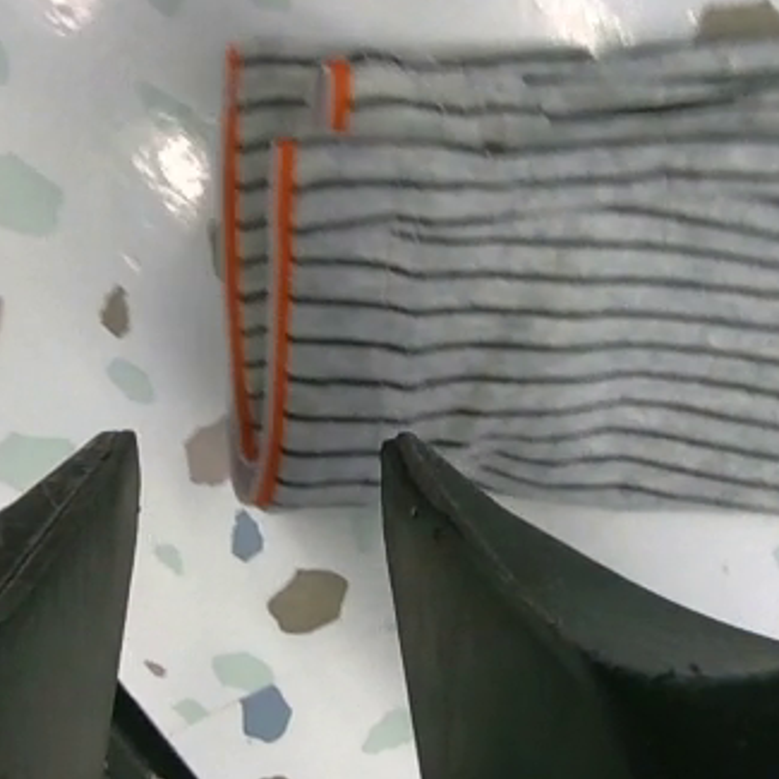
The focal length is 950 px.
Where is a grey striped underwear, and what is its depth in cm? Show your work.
Position in the image: (689, 274)
Endpoints: (616, 53), (616, 506)
Size in pixels = 506 - 53 = 453 px
Actual size: about 9.0 cm
Distance = focal length * actual size / size in pixels = 950 * 9.0 / 453 = 18.9 cm
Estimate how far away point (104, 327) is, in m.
0.192
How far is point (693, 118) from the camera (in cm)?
16.9
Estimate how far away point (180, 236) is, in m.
0.185
